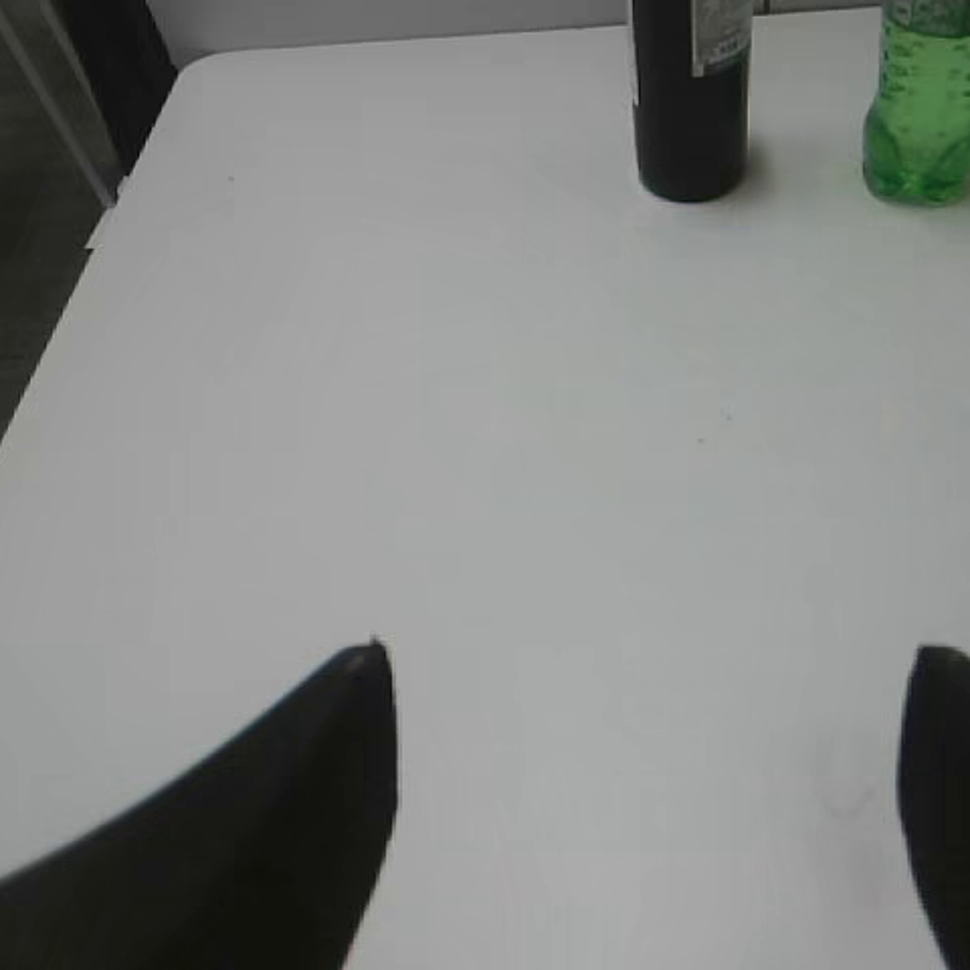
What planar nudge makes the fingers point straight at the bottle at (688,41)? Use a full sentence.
Pointing the fingers straight at the bottle at (688,41) calls for a shift of 24 millimetres to the right and 92 millimetres up.
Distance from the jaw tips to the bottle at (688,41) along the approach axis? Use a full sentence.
The axial distance from the jaws to the bottle at (688,41) is 403 millimetres.
